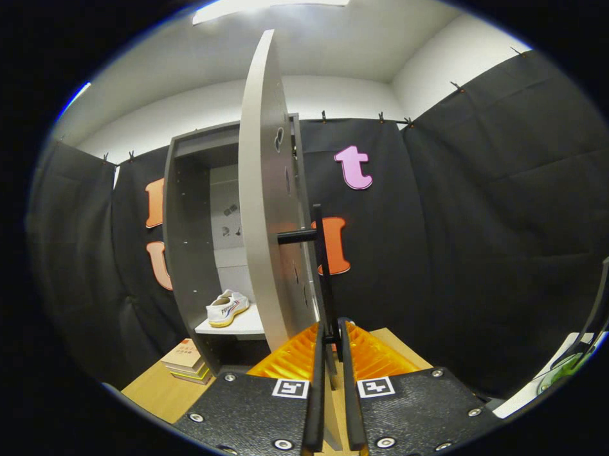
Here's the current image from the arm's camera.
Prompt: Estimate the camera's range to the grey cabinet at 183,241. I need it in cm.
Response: approx. 55.5cm

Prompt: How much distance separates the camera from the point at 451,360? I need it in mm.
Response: approx. 745mm

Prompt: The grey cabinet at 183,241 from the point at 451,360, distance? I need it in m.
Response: approx. 1.460m

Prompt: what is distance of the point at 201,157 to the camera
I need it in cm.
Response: approx. 59.9cm

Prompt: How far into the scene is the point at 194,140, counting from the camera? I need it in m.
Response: approx. 0.526m

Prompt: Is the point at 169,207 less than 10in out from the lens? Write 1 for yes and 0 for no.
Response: 0

